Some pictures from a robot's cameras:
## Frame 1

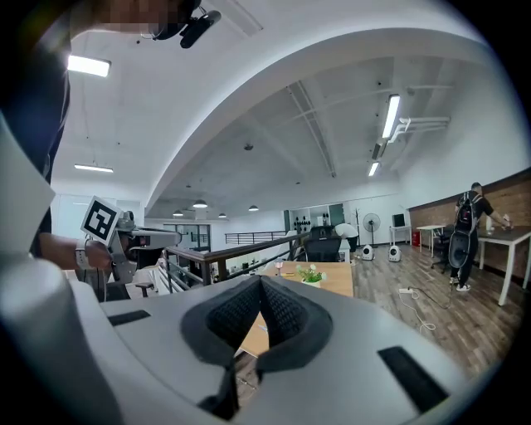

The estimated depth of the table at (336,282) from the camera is 74 centimeters.
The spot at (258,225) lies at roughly 611 centimeters from the camera.
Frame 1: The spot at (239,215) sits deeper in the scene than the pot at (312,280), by 571 centimeters.
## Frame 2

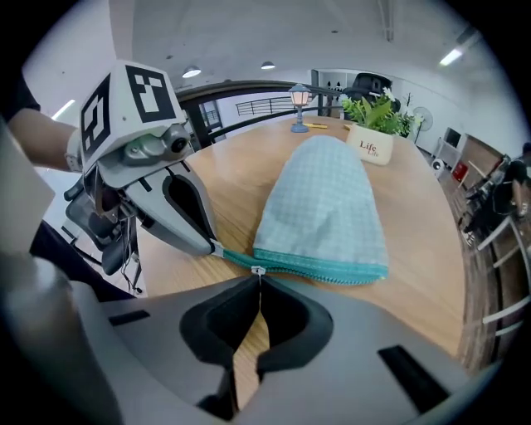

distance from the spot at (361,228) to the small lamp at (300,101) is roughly 49 centimeters
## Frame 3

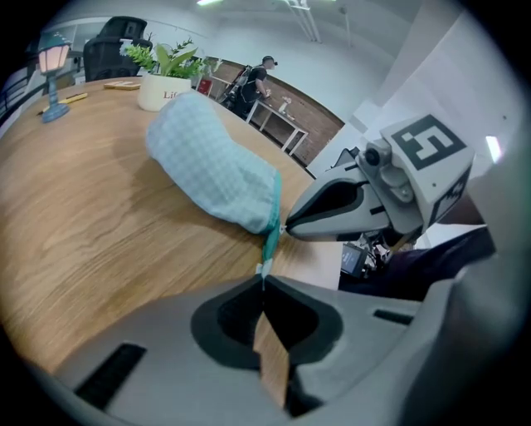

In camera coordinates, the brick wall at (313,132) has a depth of 260 centimeters.
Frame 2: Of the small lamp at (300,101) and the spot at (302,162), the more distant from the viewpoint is the small lamp at (300,101).
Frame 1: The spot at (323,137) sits 284 centimeters from the camera.
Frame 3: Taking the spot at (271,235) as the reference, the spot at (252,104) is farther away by 240 centimeters.
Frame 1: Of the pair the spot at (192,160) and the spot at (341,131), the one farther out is the spot at (192,160).
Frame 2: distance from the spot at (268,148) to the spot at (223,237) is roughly 30 centimeters
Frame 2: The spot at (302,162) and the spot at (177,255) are 20 centimeters apart.
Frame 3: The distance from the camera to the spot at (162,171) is 12 centimeters.
